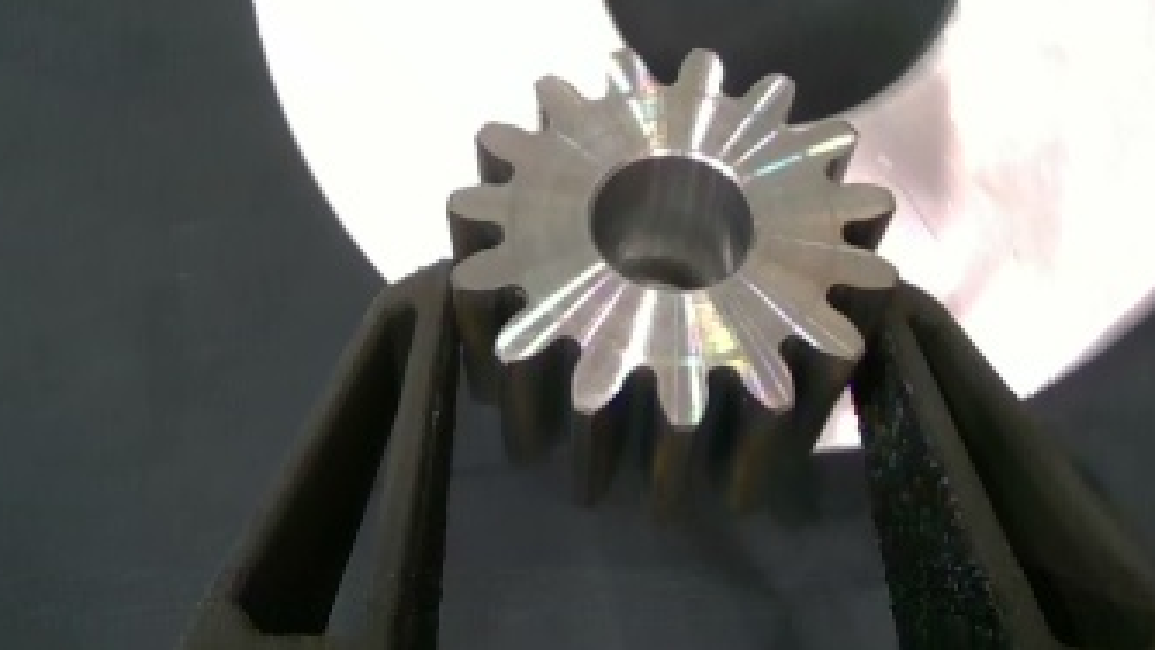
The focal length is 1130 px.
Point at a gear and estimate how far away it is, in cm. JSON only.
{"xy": [745, 292], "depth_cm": 10.5}
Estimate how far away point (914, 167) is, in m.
0.146
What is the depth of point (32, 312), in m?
0.162
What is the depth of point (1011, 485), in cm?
9.3
